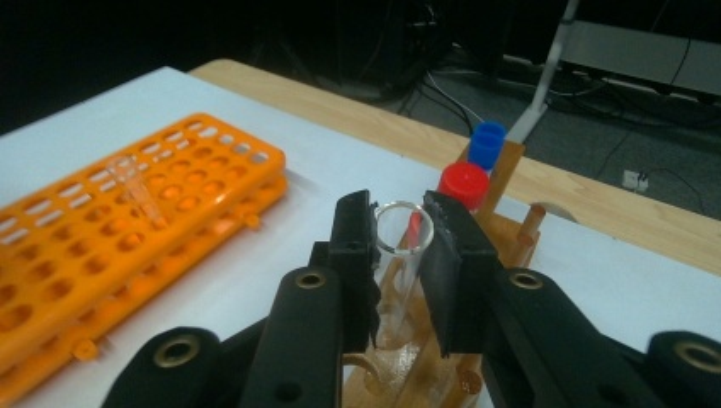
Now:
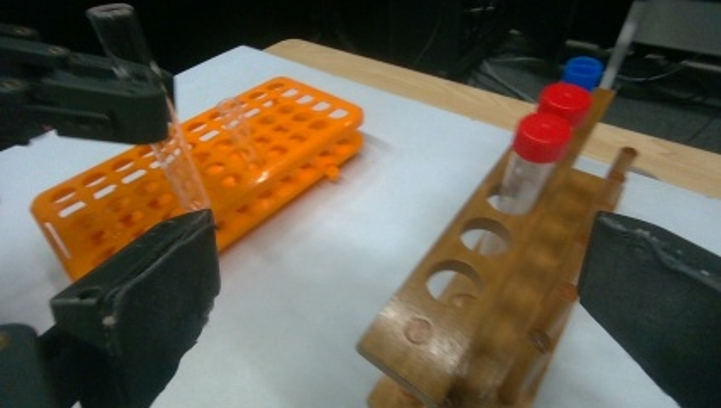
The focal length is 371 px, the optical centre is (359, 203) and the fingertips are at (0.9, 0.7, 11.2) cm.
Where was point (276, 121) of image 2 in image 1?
[192, 164]
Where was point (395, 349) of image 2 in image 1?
out of view
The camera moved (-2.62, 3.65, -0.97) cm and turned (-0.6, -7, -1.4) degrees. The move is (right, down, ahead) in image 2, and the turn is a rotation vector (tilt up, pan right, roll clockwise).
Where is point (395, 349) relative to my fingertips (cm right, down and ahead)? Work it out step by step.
Same point in image 1: out of view, so can't triangulate
Estimated depth ~ 13.5 cm
Right of the camera = (x - centre x) * depth / focal length = (395 - 359) * 13.5 / 371 = 1.3 cm
Down from the camera = (y - centre y) * depth / focal length = (349 - 203) * 13.5 / 371 = 5.3 cm
From the fingertips = (right, down, depth) - fingertips = (1.3, 5.3, 13.5) - (0.9, 0.7, 11.2) = (0.4, 4.6, 2.3) cm
Between the fingers? no
